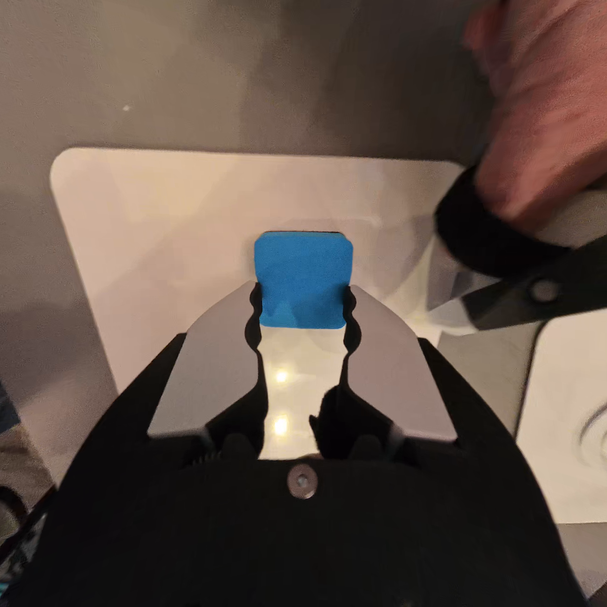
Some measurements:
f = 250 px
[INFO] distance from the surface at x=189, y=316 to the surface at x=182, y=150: 9.6 centimeters
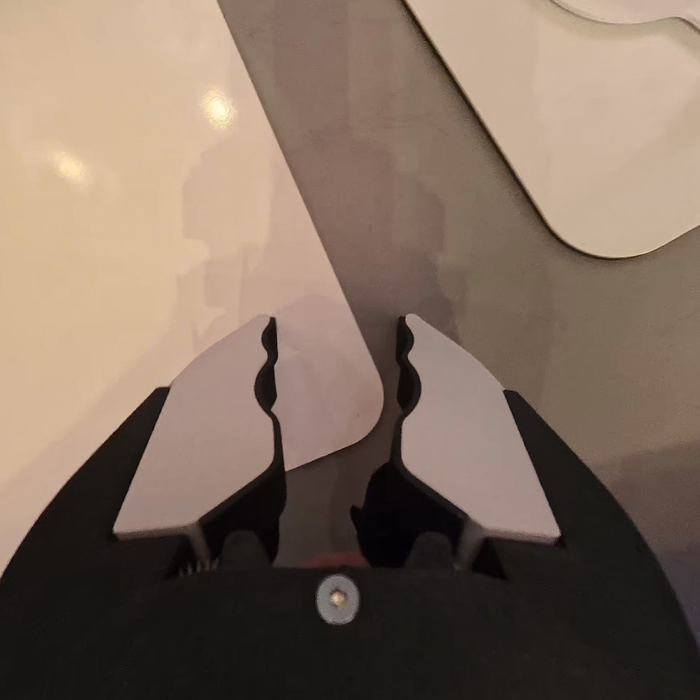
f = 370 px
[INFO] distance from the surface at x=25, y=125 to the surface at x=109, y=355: 10.7 centimeters
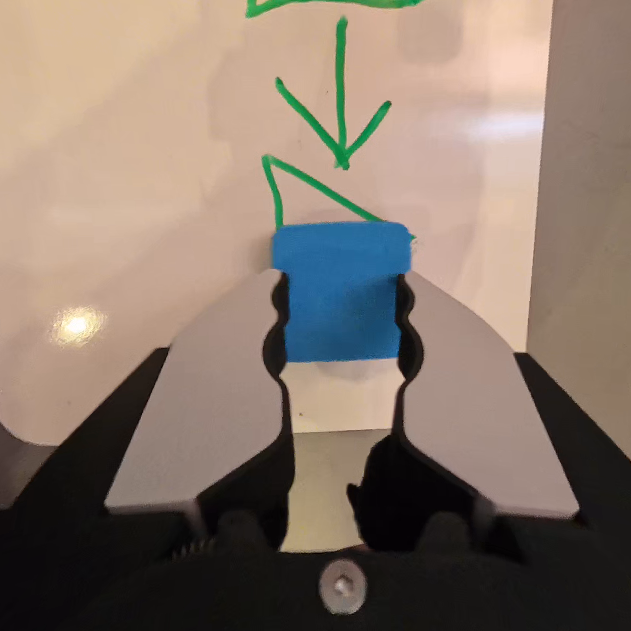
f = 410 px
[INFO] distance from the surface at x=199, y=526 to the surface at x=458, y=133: 15.5 centimeters
